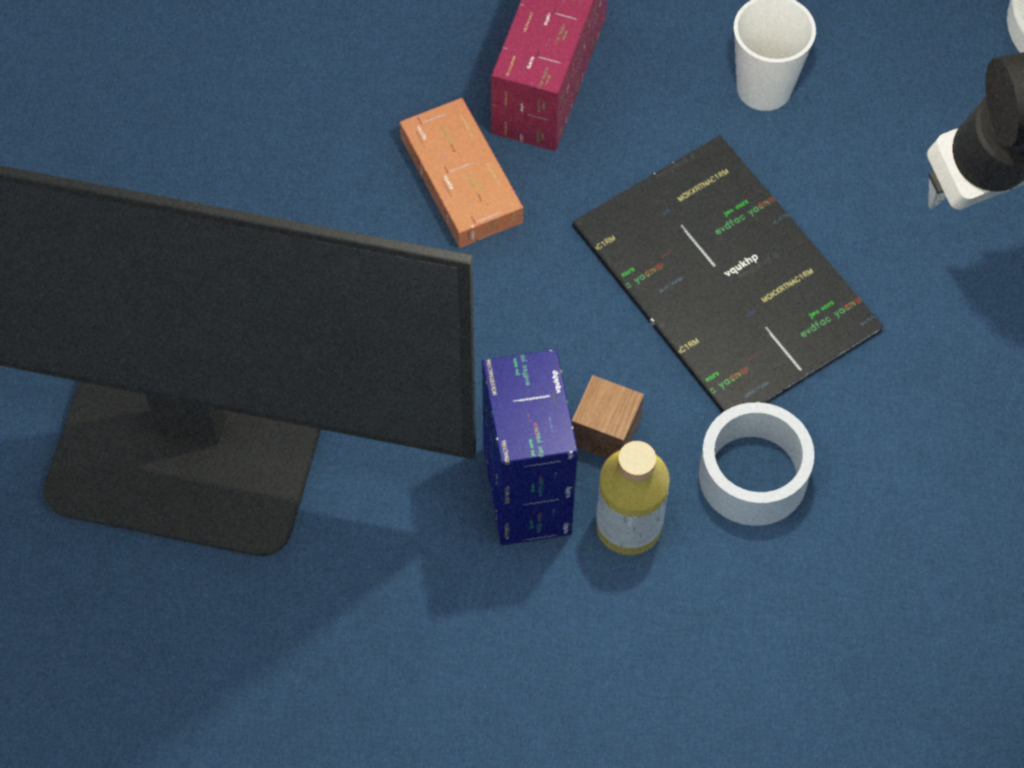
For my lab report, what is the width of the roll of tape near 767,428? About 0.3 feet.
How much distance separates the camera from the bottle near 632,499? About 6.3 feet.
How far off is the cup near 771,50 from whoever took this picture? About 7.2 feet.
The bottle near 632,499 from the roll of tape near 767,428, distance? About 0.6 feet.
